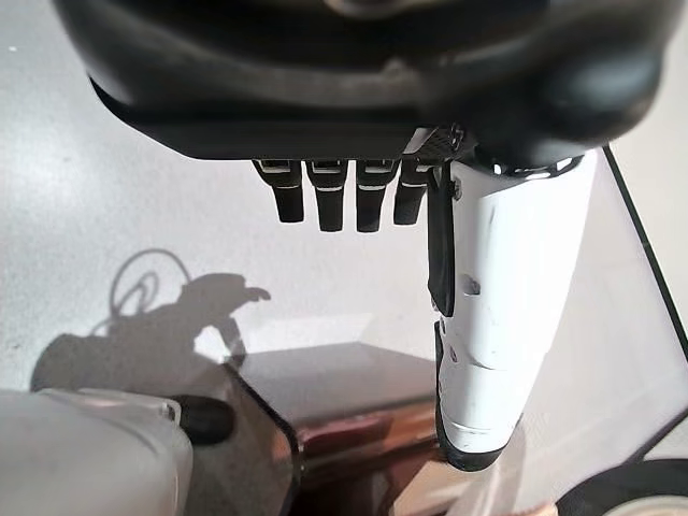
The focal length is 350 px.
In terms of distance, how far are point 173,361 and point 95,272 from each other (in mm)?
161

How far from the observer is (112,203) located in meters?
0.499

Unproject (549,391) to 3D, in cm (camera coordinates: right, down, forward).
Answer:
(43.3, 30.8, 77.1)

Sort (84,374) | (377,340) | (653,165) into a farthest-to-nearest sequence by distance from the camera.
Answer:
(653,165) → (377,340) → (84,374)

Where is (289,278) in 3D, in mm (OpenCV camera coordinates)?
(-107, 44, 585)

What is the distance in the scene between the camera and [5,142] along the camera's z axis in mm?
462

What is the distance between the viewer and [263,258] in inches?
22.56

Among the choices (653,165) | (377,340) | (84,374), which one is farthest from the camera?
(653,165)

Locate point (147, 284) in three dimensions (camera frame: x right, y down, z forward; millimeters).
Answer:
(-294, 45, 499)

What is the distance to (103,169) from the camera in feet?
1.647

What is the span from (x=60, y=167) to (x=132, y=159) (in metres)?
0.088

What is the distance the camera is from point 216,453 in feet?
1.576

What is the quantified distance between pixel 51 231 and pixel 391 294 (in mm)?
525

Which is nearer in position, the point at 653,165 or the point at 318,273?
the point at 318,273

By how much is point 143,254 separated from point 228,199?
0.147 meters

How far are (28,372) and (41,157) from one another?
28.3 cm

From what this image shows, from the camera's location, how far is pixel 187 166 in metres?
0.548

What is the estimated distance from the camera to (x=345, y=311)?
0.615 meters

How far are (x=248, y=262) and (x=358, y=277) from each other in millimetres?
195

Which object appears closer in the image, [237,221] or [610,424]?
[237,221]

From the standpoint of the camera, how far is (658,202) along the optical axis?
1124 mm

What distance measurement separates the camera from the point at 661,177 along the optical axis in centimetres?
111.8
